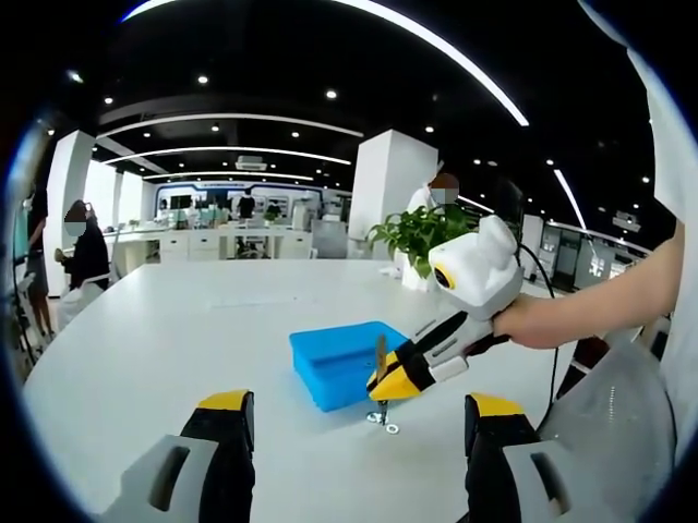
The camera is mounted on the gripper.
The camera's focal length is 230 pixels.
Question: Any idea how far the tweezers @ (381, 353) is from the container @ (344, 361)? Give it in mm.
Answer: approximately 153mm

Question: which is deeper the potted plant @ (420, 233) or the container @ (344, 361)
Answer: the potted plant

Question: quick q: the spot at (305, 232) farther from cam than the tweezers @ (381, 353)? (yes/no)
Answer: yes

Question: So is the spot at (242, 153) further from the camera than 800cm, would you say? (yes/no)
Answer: no

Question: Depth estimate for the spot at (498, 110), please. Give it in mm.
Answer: approximately 1831mm

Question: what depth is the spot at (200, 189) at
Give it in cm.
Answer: approximately 426.2cm

